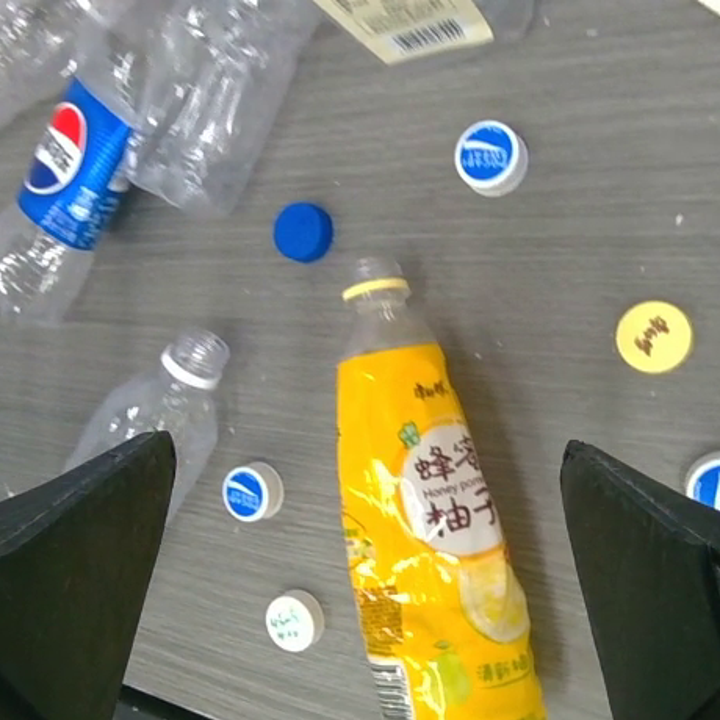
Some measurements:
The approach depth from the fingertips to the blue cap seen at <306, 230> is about 7.7 inches.
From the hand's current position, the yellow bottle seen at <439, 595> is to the right.
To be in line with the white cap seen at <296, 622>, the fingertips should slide 1.5 inches left.
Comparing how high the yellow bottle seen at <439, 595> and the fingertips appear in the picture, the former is lower.
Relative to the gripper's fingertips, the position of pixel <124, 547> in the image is lower.
